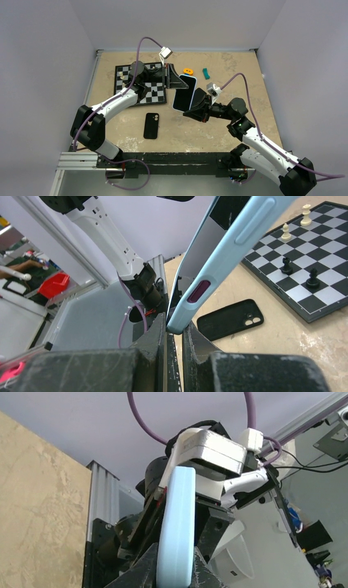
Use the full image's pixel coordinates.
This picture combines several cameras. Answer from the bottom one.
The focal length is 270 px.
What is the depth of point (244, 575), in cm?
126.1
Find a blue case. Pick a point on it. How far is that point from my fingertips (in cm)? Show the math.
Where the fingertips would meet: at (175, 549), depth ≈ 14.8 cm
Blue case: at (175, 540), depth ≈ 9.7 cm
Forward = object depth - fingertip depth = 9.7 - 14.8 = -5.1 cm
Right of the fingertips ≈ 0.3 cm
Down from the fingertips ≈ -1.2 cm
Straight-line distance = √(forward² + right² + down²) = √((-5.1)² + 0.3² + (-1.2)²) = 5.2 cm
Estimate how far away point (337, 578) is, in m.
2.567
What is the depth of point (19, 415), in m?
0.612
